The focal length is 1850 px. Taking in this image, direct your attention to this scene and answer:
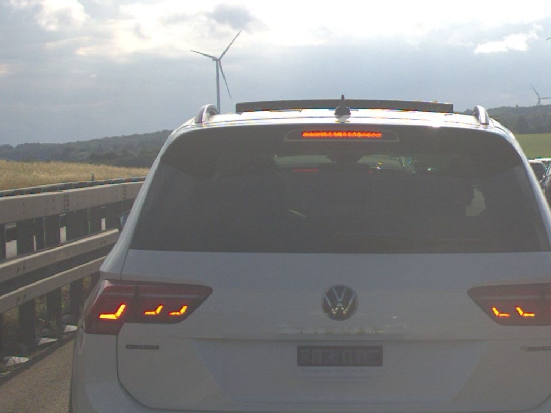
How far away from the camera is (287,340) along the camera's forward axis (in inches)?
235

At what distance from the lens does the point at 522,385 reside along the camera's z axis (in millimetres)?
5561

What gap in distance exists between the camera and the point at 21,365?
1370 centimetres

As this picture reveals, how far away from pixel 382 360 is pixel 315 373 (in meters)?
0.36

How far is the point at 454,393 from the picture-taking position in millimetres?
5603

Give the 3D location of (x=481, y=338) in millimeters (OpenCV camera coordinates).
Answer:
(624, 398, 5582)

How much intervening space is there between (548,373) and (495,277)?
33 cm

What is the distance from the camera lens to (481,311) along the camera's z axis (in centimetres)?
556

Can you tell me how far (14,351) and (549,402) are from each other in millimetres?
8811

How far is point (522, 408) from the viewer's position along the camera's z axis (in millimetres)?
5596

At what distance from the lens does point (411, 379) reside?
5629 millimetres

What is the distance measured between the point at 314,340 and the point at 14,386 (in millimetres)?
6877

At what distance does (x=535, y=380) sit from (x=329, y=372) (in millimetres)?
622

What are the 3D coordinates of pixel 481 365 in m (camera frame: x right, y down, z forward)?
(0.62, 0.48, 5.57)

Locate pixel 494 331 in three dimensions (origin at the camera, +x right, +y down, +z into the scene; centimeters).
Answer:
(66, 38, 557)

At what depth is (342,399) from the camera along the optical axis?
18.6 feet

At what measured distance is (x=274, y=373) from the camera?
5.57 metres

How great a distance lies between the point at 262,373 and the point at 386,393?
1.37 ft
